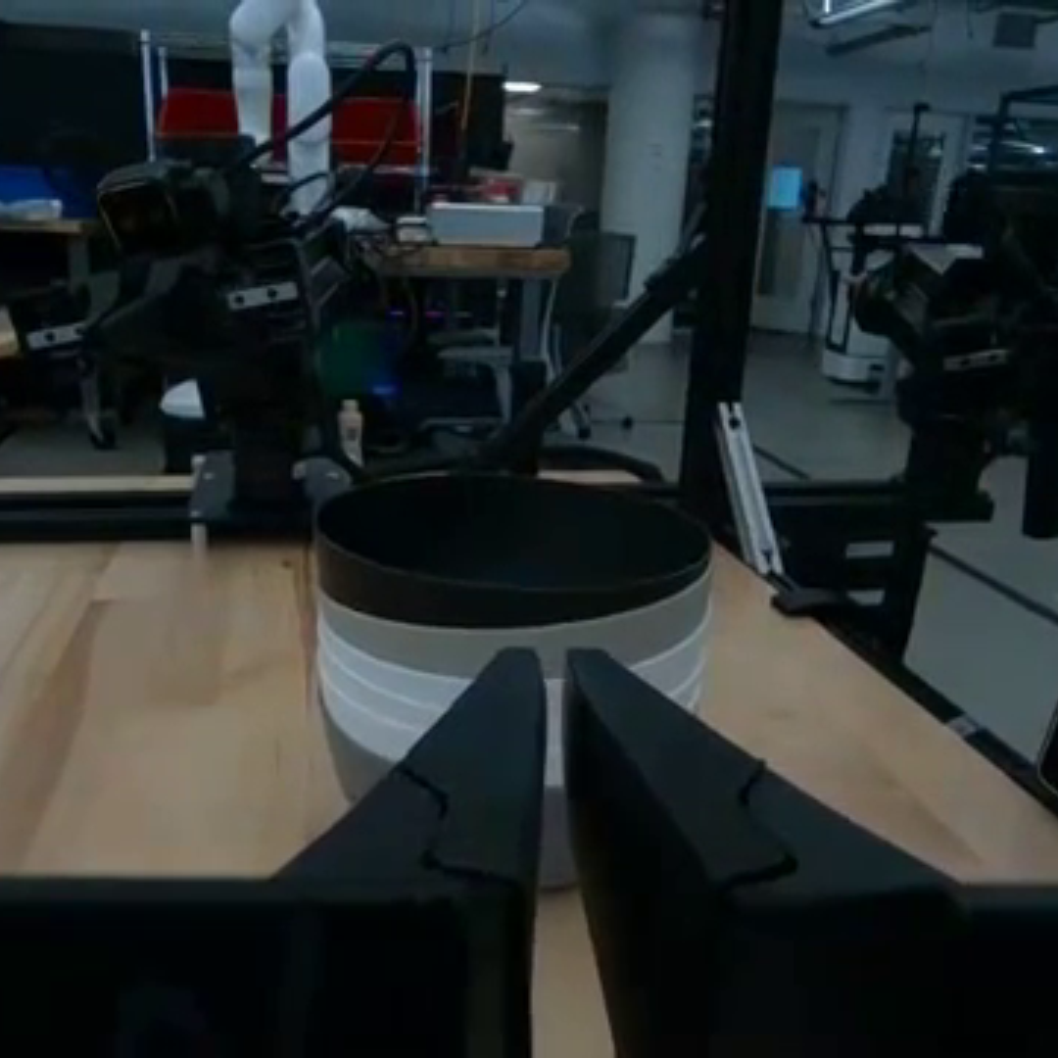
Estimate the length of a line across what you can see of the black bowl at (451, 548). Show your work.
True size ≈ 14.9 cm
Edge pixels: (318, 552), (709, 552)
Size in the image = 709 − 318 = 391 px
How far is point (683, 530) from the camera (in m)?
0.388
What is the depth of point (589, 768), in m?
0.092
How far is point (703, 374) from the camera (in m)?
0.764
